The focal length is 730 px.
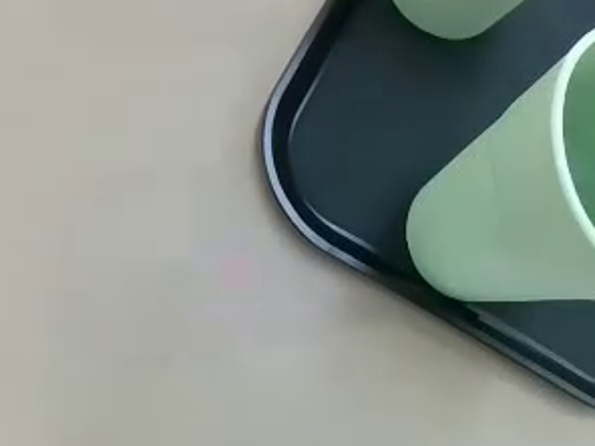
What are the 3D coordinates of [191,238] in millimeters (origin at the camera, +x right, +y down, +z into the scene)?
(-47, 6, 326)

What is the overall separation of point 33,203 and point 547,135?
0.221m

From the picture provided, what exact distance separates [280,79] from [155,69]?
5.9cm

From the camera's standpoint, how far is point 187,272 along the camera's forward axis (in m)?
0.322

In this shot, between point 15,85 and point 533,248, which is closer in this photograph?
point 533,248

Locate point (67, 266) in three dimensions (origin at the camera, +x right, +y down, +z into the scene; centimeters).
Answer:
(-10.1, 1.8, 31.1)

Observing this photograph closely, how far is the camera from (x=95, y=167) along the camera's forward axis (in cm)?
32.3

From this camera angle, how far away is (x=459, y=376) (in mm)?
341

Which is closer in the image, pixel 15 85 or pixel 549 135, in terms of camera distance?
pixel 549 135

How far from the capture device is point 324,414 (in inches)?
12.70

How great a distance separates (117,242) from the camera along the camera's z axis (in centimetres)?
31.8

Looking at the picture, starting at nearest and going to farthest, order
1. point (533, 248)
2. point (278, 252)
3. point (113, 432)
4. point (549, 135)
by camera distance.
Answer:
point (549, 135) → point (533, 248) → point (113, 432) → point (278, 252)

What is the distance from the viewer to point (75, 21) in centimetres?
33.5

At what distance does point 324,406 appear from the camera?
32.3cm

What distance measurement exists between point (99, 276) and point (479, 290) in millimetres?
164

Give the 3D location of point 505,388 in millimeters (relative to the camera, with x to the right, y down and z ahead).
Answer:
(104, 79, 346)

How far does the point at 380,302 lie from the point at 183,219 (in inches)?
3.89

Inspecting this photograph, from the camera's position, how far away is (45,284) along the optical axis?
307 mm

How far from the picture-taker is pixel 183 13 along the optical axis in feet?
1.142

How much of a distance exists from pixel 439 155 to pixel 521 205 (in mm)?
140

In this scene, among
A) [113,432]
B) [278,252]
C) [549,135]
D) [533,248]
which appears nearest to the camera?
[549,135]

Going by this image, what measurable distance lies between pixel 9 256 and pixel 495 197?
206 mm

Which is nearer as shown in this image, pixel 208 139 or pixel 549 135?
pixel 549 135
